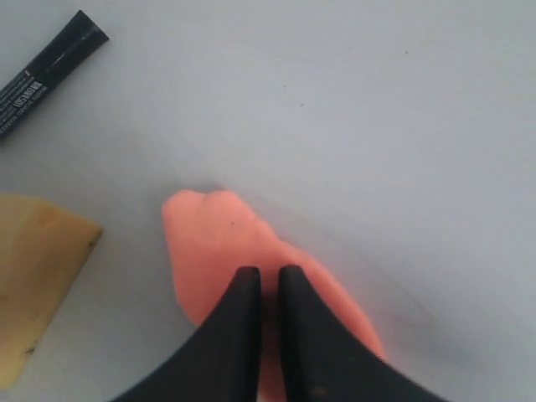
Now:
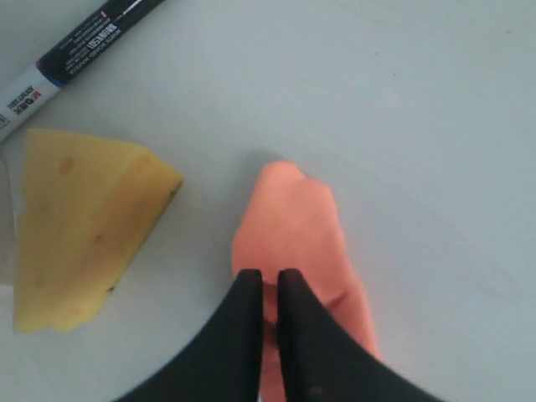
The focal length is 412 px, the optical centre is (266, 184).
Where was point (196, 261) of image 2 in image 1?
[115, 313]
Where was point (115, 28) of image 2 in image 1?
[40, 85]
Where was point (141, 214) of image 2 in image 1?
[53, 269]
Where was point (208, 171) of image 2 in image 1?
[128, 217]
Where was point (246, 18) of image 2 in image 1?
[165, 62]
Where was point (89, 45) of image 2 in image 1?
[15, 104]
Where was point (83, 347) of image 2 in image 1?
out of view
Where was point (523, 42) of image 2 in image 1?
[423, 57]
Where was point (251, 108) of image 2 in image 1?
[170, 149]
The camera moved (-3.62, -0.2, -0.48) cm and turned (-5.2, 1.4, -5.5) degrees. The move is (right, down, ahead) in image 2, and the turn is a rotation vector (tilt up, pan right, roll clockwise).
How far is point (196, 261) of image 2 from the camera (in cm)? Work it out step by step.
Match in image 1: (115, 313)
Lens distortion: small
Without the rotation = (115, 313) rotated by (5.2, -1.4, 5.5) degrees = (97, 259)
Parallax in x = 97 - 196 = -99 px
Pixels from centre = 97 - 266 = -169 px
Depth = (focal length * move right - pixels from centre * move ahead) / parallax = (412 * (-3.62) - (-169) * (-0.48)) / (-99) = (-1491.44 - 81.12) / (-99) = -1572.56 / (-99) = 15.9 cm
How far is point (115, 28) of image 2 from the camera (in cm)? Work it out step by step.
Match in image 1: (40, 85)
Lens distortion: small
Without the rotation = (40, 85) rotated by (5.2, -1.4, 5.5) degrees = (33, 20)
Parallax in x = 33 - 115 = -82 px
Pixels from centre = 33 - 266 = -233 px
Depth = (focal length * move right - pixels from centre * move ahead) / parallax = (412 * (-3.62) - (-233) * (-0.48)) / (-82) = (-1491.44 - 111.84) / (-82) = -1603.28 / (-82) = 19.6 cm
